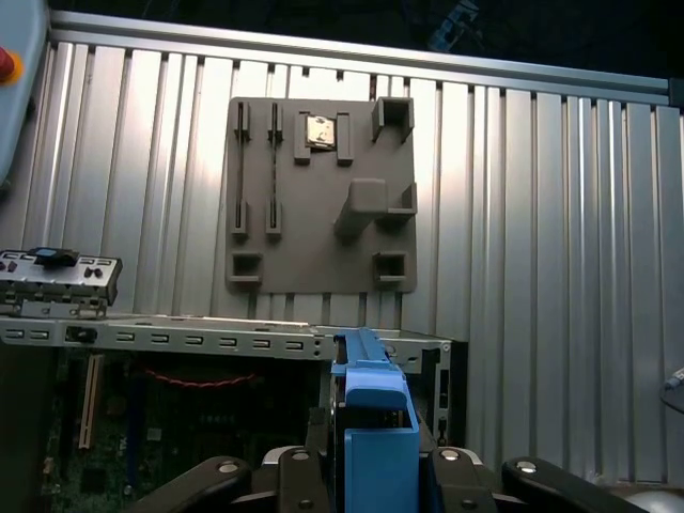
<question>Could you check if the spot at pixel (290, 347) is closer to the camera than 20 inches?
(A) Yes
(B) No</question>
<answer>A</answer>
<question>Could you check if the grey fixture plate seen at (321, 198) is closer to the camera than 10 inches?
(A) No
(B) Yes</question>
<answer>A</answer>
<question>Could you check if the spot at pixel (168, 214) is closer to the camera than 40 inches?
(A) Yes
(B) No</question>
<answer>A</answer>
